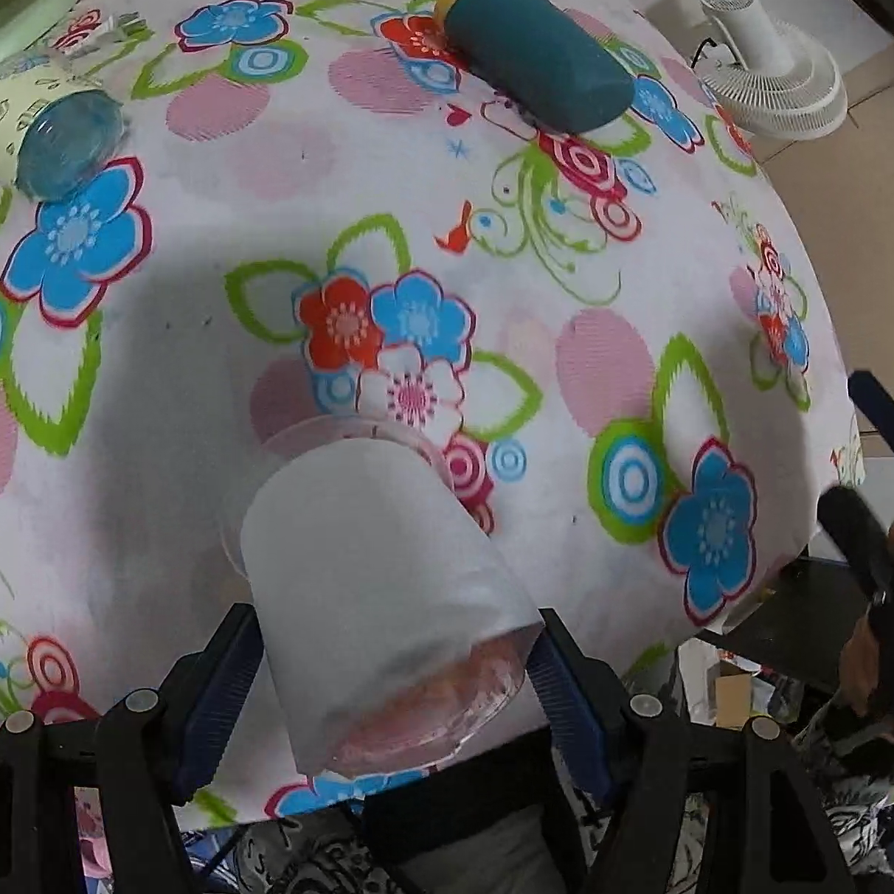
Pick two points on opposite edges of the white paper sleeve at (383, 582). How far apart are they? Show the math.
Actual span ≈ 5.7 cm
Endpoints: (263, 635), (486, 537)
Span in the image = √((486 - 263)² + (635 - 537)²) = 244 px
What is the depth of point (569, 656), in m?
0.092
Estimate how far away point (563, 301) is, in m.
0.176
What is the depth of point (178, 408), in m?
0.157
